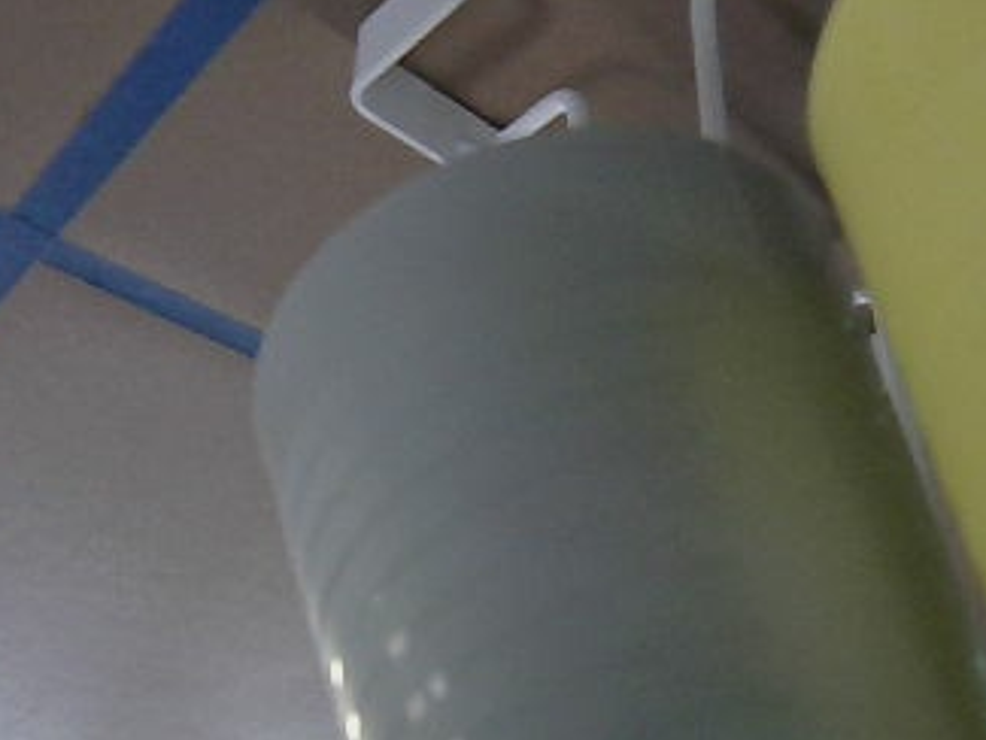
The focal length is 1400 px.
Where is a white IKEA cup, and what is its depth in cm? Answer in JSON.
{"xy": [665, 708], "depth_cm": 11.3}
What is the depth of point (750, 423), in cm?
12.4
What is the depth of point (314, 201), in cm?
26.9
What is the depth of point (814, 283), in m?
0.138
